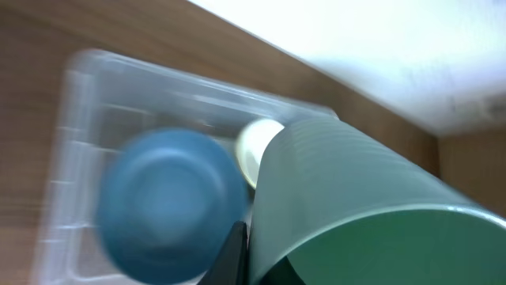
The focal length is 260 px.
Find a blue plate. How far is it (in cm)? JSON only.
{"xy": [172, 201], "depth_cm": 38.2}
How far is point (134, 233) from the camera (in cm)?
34.0
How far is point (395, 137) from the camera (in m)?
0.765
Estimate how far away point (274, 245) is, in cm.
6.8
